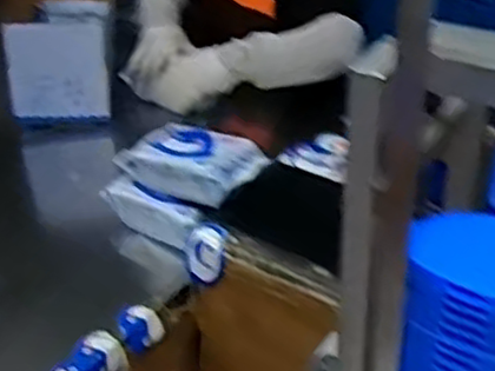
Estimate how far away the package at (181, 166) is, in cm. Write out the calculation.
Opposite edges: (113, 160), (270, 162)
Actual size ≈ 23.9 cm
Size in the image = √((270 − 113)² + (162 − 160)²) = 157 px
Focal length ≈ 830 px
Distance = focal length × actual size / size in the image = 830 × 23.9 / 157 = 126.4 cm
